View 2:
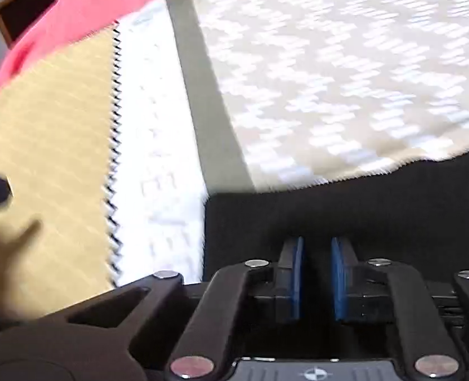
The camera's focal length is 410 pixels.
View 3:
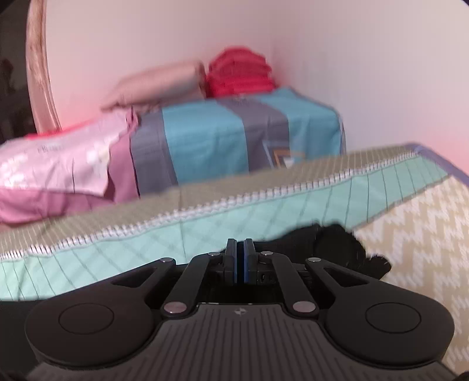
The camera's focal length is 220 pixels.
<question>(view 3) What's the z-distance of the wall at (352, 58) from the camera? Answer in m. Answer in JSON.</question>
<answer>{"estimate_m": 0.614}</answer>
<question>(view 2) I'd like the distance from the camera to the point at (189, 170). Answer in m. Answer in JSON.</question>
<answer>{"estimate_m": 0.234}</answer>
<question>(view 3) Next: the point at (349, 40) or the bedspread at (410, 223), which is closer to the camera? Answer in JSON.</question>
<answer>{"estimate": "bedspread at (410, 223)"}</answer>
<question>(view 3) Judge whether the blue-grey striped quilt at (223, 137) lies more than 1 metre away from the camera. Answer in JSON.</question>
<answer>{"estimate": false}</answer>
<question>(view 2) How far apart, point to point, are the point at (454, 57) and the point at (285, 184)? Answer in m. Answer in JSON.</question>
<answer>{"estimate_m": 0.147}</answer>
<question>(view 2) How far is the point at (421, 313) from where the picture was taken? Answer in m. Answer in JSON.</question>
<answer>{"estimate_m": 0.070}</answer>
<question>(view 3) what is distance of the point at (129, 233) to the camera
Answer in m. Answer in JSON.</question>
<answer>{"estimate_m": 0.222}</answer>
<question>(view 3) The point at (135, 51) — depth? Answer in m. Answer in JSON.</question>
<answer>{"estimate_m": 0.935}</answer>
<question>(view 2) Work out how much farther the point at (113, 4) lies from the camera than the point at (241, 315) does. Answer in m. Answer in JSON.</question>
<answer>{"estimate_m": 0.287}</answer>
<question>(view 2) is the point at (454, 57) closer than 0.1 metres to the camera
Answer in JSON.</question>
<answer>{"estimate": false}</answer>
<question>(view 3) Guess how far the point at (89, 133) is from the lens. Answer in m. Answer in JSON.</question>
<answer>{"estimate_m": 0.731}</answer>
